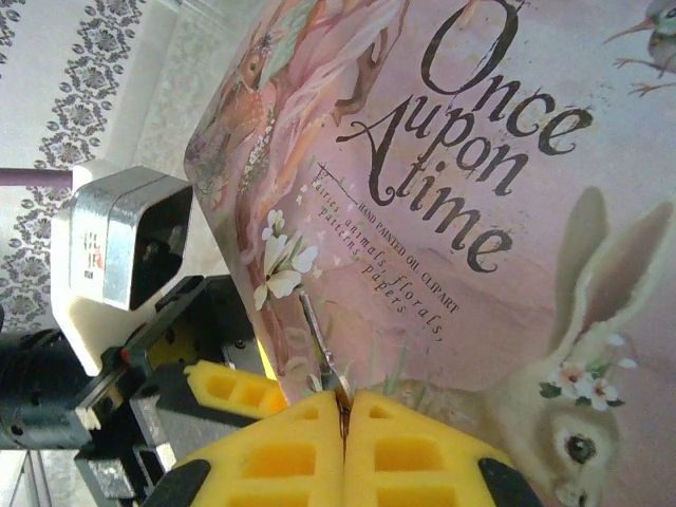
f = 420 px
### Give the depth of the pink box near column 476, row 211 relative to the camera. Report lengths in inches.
roughly 3.7 inches

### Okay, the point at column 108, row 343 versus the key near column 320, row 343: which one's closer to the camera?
the key near column 320, row 343

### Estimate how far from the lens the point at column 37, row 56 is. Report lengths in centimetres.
roughly 57.5 centimetres

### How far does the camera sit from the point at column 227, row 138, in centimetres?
roughly 18.7 centimetres

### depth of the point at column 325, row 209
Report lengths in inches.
roughly 5.1 inches

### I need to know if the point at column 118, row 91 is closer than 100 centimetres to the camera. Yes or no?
yes

